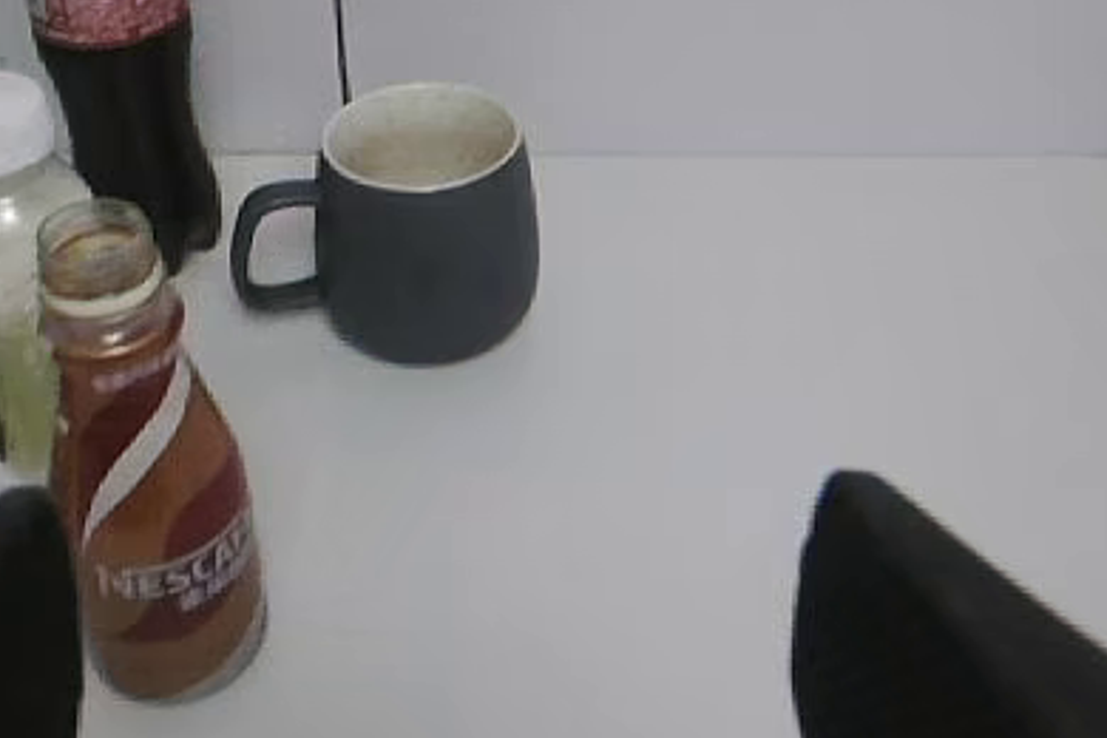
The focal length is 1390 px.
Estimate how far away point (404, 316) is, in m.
0.52
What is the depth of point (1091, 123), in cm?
63.2
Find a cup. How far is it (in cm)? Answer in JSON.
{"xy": [418, 194], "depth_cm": 48.7}
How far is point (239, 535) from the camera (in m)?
0.40
